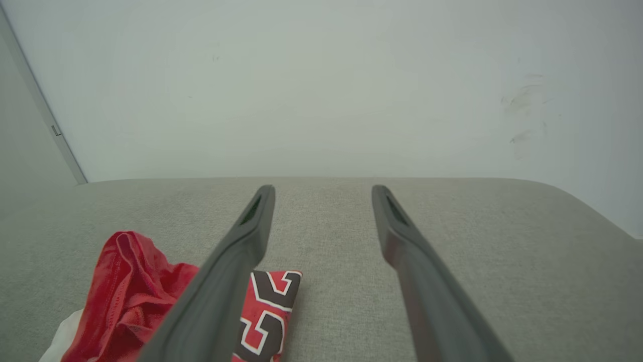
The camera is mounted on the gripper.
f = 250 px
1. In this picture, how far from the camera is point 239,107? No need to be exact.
About 68 cm.
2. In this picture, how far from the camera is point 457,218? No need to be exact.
About 34 cm.
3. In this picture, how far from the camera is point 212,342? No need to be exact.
About 5 cm.
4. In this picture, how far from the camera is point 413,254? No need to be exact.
About 8 cm.
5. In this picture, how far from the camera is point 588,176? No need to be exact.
About 59 cm.
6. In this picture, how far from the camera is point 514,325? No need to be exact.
About 20 cm.
